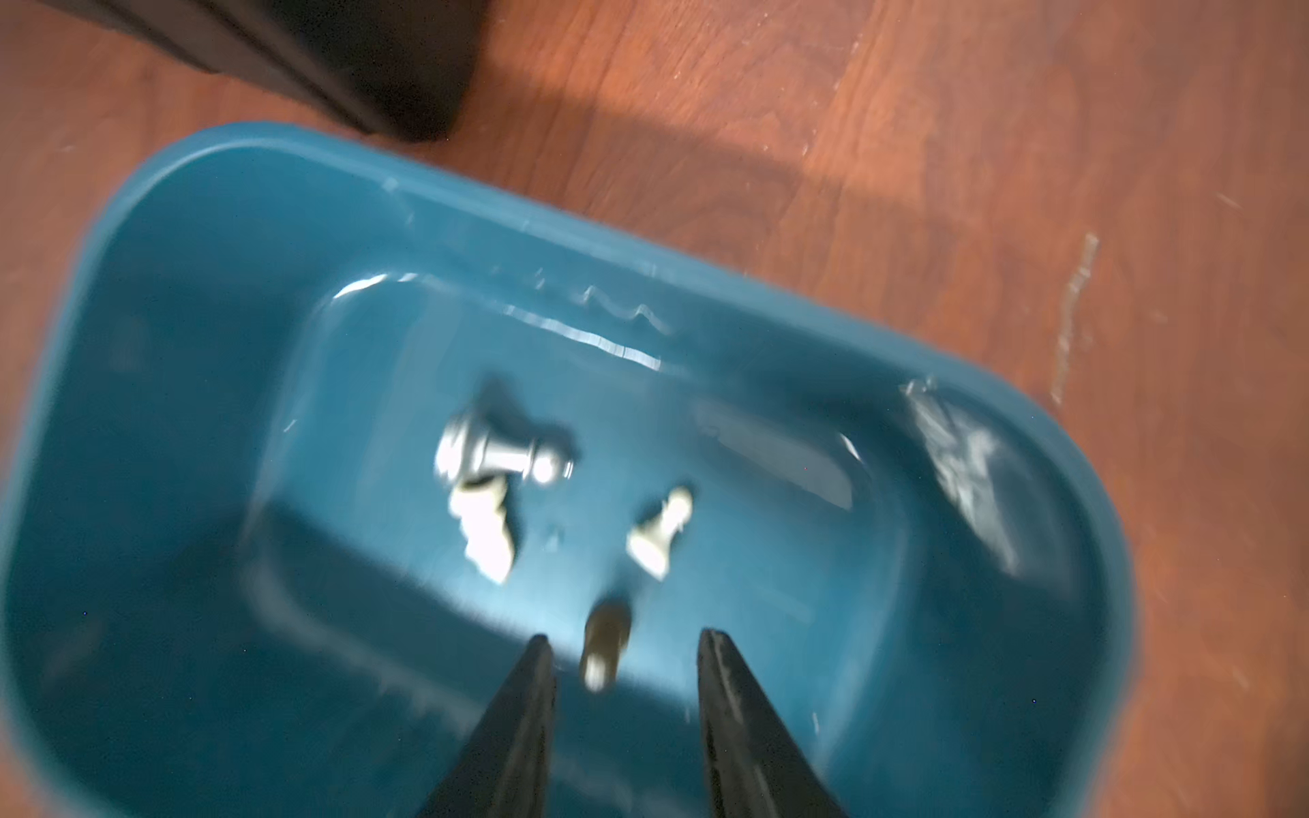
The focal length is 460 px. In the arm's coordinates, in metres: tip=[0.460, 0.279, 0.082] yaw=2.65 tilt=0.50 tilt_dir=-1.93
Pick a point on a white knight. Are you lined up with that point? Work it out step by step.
White knight: pixel (485, 531)
Where the gripper would land: (649, 567)
Gap right in the picture ≈ -0.056 m
Gap up in the picture ≈ 0.011 m
Picture right, in the arm's axes = (cos(yaw), sin(yaw)) = (cos(2.65), sin(2.65)) = (-0.882, 0.472)
Picture up, in the arm's axes = (-sin(yaw), cos(yaw)) = (-0.472, -0.882)
Move = gap right × picture right + gap up × picture up = -0.056 × (-0.882, 0.472) + 0.011 × (-0.472, -0.882) = (0.044, -0.036) m
Goal = tip + move = (0.460, 0.279) + (0.044, -0.036) = (0.504, 0.243) m
Distance to move = √(0.044² + (-0.036)²) = 0.057 m
Lined up (within 0.02 m)? 0.057 ≥ 0.02, so no
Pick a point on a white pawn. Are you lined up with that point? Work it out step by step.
White pawn: pixel (663, 531)
Where the gripper would land: (649, 567)
Gap right in the picture ≈ 0.005 m
Gap up in the picture ≈ 0.012 m
Picture right, in the arm's axes = (cos(yaw), sin(yaw)) = (cos(2.65), sin(2.65)) = (-0.882, 0.472)
Picture up, in the arm's axes = (-sin(yaw), cos(yaw)) = (-0.472, -0.882)
Move = gap right × picture right + gap up × picture up = 0.005 × (-0.882, 0.472) + 0.012 × (-0.472, -0.882) = (-0.010, -0.008) m
Goal = tip + move = (0.460, 0.279) + (-0.010, -0.008) = (0.450, 0.271) m
Distance to move = √((-0.010)² + (-0.008)²) = 0.013 m
Lined up (within 0.02 m)? 0.013 < 0.02, so yes
